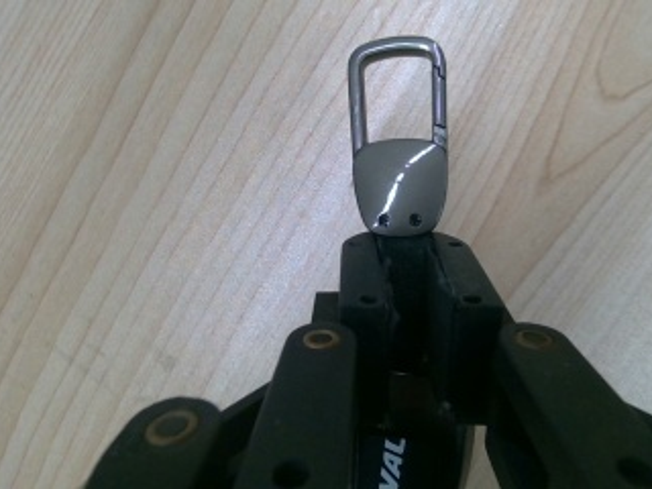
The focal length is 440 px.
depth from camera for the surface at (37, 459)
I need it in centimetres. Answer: It's roughly 16.6 centimetres from the lens.
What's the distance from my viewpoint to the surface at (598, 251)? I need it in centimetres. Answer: It's 12.6 centimetres away.
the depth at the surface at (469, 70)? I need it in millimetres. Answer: Around 129 millimetres.
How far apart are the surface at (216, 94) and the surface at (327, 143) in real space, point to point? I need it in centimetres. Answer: They're about 3.9 centimetres apart.
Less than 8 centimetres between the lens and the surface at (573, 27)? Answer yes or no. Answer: No.
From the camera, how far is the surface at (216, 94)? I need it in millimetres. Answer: Maybe 144 millimetres.
